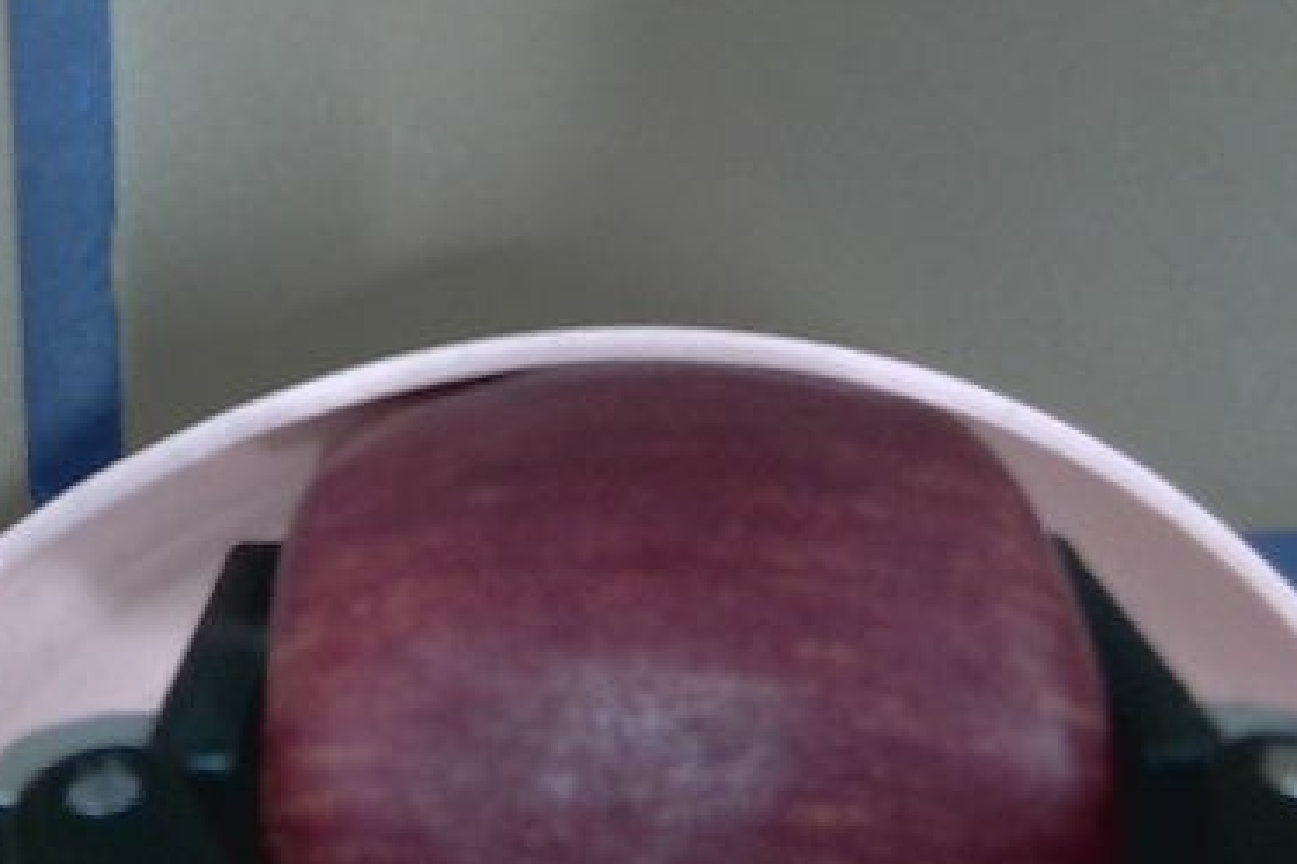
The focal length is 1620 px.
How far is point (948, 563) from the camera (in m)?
0.12
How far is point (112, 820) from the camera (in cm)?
10.4
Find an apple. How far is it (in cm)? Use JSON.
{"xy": [684, 706], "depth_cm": 11.4}
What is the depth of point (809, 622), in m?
0.12
